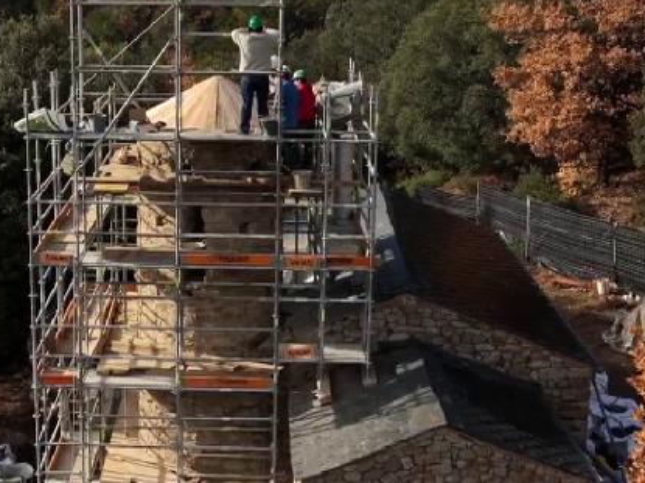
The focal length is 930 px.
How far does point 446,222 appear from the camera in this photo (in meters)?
22.6

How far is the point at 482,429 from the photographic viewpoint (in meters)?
14.4

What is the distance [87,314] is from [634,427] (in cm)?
1234

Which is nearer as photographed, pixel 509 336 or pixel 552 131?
pixel 509 336

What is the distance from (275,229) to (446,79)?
30019mm

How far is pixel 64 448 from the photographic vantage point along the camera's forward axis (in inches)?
680

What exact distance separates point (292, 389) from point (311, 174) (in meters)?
3.82

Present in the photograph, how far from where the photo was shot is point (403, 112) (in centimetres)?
4560

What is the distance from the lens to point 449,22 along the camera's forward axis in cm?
4412

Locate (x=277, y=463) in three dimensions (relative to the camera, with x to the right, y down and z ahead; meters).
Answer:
(-0.83, 3.90, 16.70)

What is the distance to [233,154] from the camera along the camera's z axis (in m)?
16.2

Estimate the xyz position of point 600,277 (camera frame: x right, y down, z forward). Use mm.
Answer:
(9228, 1148, 32584)

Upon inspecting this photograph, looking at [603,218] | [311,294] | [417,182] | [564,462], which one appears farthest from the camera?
[417,182]

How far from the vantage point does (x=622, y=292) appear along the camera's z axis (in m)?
31.7

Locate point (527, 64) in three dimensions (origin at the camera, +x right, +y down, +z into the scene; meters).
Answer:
(7.98, -7.00, 37.37)

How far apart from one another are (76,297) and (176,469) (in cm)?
360

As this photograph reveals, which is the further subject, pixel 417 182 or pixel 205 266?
pixel 417 182

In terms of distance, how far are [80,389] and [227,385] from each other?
8.93ft

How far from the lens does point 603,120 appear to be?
124 feet

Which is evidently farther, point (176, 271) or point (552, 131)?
point (552, 131)

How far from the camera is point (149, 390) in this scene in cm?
1713

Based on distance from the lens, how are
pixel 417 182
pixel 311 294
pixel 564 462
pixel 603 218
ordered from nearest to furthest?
pixel 564 462
pixel 311 294
pixel 603 218
pixel 417 182

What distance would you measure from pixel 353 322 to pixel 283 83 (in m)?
4.51
